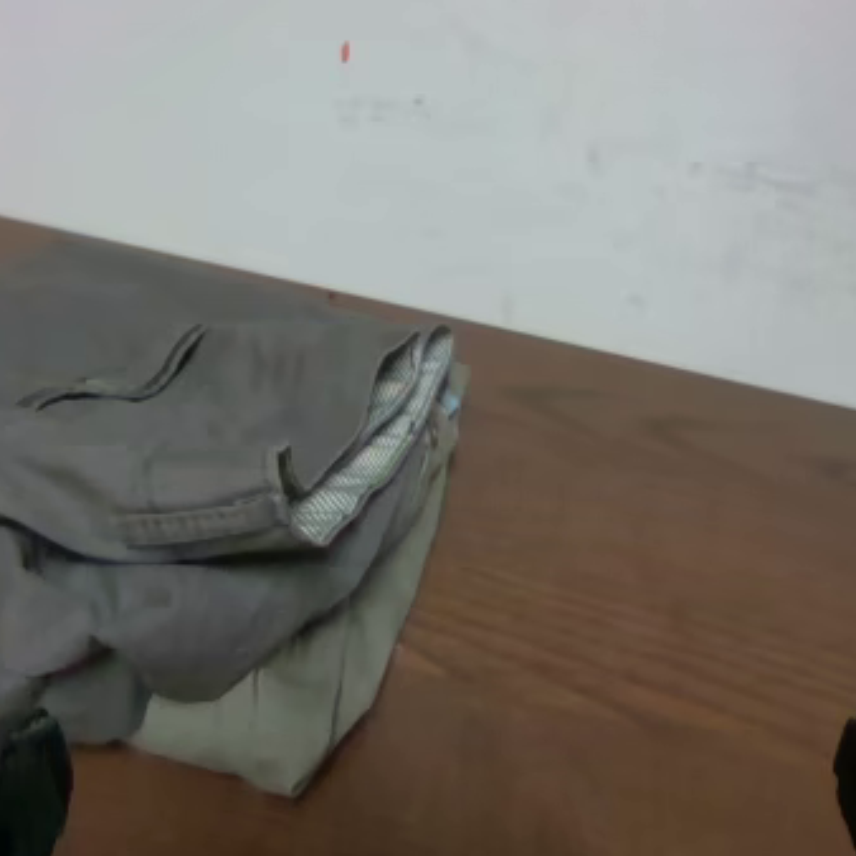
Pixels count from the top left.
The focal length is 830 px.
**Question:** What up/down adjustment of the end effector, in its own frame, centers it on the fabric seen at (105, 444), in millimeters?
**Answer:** The up/down move of the end effector in its own frame that lines it up with the fabric seen at (105, 444) is 34 mm down.

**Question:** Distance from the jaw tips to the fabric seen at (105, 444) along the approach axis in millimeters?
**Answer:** The fingertips would come level with the fabric seen at (105, 444) after a forward move of 154 mm.

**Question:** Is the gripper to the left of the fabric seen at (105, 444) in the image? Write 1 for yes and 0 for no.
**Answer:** 0

